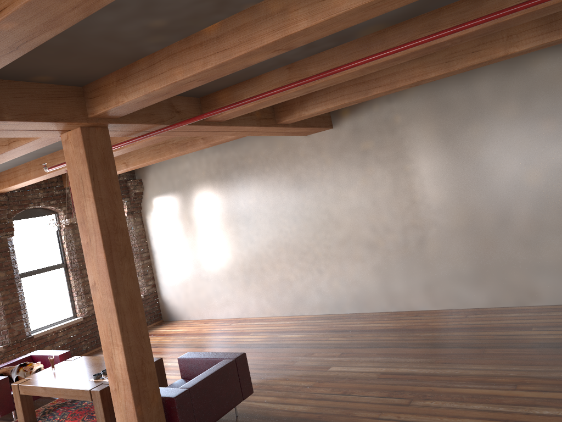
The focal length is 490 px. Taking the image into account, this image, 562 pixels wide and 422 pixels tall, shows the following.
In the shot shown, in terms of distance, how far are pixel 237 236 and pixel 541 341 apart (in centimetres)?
545

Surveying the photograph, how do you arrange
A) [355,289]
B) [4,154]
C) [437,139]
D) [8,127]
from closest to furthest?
1. [8,127]
2. [4,154]
3. [437,139]
4. [355,289]

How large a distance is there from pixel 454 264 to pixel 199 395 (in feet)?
14.2

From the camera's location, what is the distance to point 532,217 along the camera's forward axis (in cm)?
658

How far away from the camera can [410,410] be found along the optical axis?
4.47 metres

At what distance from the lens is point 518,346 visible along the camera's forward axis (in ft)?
17.8

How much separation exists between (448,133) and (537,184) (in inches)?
53.3

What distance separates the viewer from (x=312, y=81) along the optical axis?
3891 millimetres

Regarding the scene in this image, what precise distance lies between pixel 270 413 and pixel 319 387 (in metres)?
0.68

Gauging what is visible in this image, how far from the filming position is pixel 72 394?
5.33 m

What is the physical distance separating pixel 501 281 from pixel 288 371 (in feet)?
10.7

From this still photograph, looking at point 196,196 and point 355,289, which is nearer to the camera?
point 355,289

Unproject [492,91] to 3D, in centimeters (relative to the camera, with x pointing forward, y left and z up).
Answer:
(670, -291, 133)

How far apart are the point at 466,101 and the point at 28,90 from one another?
5578mm

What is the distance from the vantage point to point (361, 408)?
470cm

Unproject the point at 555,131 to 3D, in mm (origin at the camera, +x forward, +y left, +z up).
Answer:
(6343, -3576, 749)

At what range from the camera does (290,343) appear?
23.6 ft

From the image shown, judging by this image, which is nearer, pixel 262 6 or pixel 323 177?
pixel 262 6

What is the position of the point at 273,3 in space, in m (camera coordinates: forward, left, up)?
(3.02, 0.05, 1.15)

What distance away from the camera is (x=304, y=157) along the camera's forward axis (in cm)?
835

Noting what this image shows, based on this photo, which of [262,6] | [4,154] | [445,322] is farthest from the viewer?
[445,322]

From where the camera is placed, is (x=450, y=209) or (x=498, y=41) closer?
(x=498, y=41)

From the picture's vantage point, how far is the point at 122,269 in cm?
423
